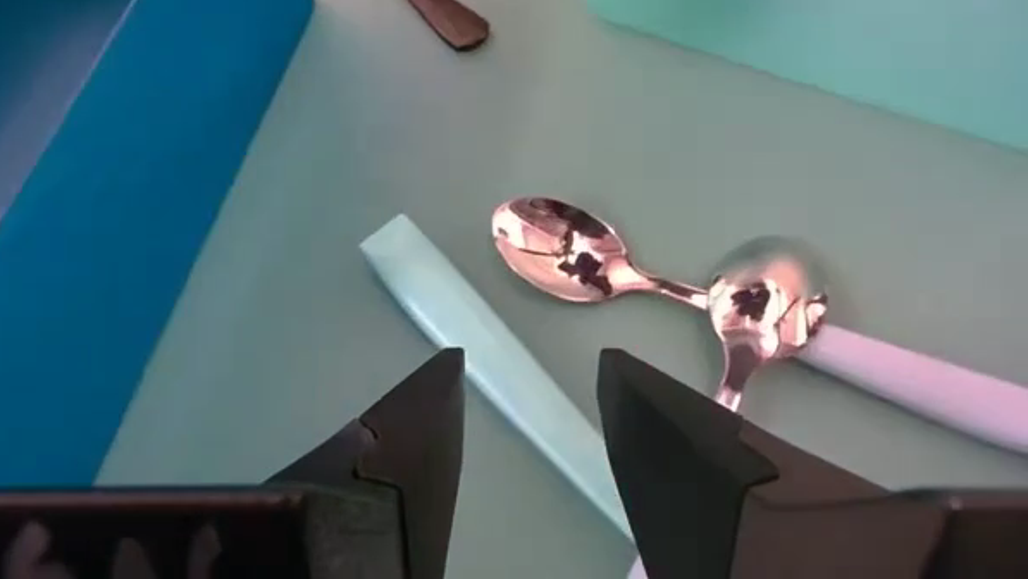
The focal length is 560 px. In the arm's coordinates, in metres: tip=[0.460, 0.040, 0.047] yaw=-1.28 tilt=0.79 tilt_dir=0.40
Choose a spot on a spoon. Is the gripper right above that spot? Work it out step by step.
Spoon: pixel (558, 245)
Going straight down, the gripper lands at: (538, 411)
Error right in the image ≈ 0.008 m
Error up in the image ≈ 0.049 m
Image right, in the arm's axes = (cos(yaw), sin(yaw)) = (cos(-1.28), sin(-1.28)) = (0.287, -0.958)
Image up, in the arm's axes = (-sin(yaw), cos(yaw)) = (0.958, 0.287)
Move = error right * image right + error up * image up = 0.008 * (0.287, -0.958) + 0.049 * (0.958, 0.287) = (0.049, 0.006) m
Goal = tip + move = (0.460, 0.040) + (0.049, 0.006) = (0.509, 0.046) m
Length of the move = sqrt(0.049^2 + 0.006^2) = 0.049 m
Lined up (within 0.02 m)? 0.049 >= 0.02, so no
